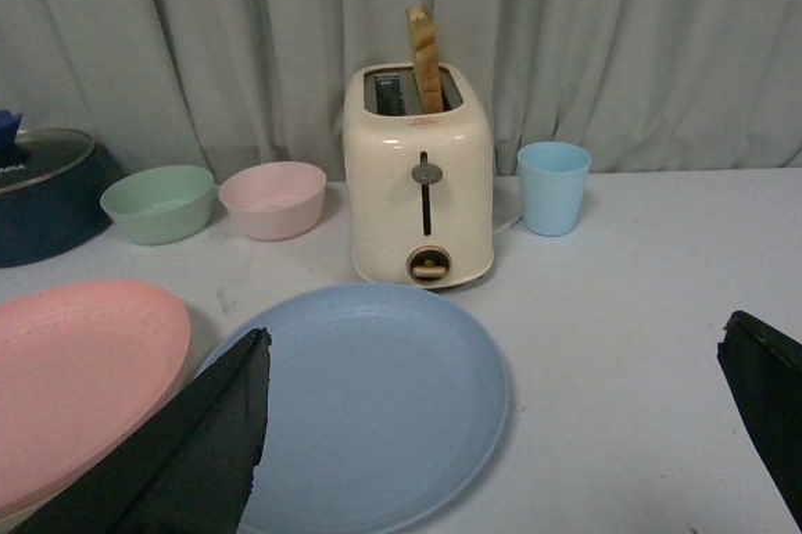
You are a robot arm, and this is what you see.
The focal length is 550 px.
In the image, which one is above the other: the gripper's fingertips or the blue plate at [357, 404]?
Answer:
In the image, the gripper's fingertips are above the blue plate at [357, 404].
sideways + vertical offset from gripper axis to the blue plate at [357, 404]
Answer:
Slide 6.0 cm to the left and 25.6 cm down.
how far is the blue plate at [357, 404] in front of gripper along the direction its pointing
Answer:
About 20.1 cm.
